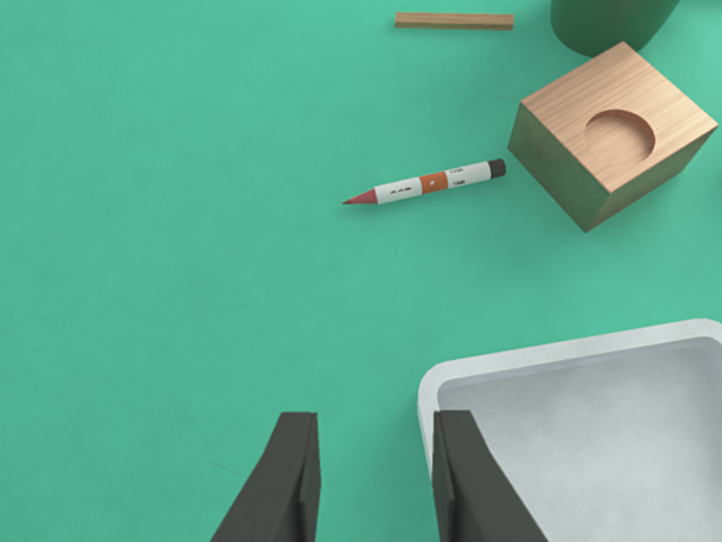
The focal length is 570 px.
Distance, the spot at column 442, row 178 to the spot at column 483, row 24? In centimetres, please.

12.8

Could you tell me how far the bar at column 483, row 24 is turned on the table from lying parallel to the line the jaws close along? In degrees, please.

6

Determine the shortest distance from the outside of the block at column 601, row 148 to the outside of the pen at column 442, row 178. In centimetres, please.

1.1

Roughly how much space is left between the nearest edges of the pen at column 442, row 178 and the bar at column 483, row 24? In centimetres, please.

10.8

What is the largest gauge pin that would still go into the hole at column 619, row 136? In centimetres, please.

3.5

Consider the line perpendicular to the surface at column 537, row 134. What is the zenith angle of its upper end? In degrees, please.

90

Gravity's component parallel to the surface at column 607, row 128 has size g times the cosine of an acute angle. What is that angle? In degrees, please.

90

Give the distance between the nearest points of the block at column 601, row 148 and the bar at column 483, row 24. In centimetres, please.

7.3

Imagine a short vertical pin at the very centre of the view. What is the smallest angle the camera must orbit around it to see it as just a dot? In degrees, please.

24

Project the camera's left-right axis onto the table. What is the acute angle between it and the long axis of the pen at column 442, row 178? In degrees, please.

12

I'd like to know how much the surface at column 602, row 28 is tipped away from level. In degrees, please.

83

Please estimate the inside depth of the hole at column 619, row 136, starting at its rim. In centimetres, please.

0.5

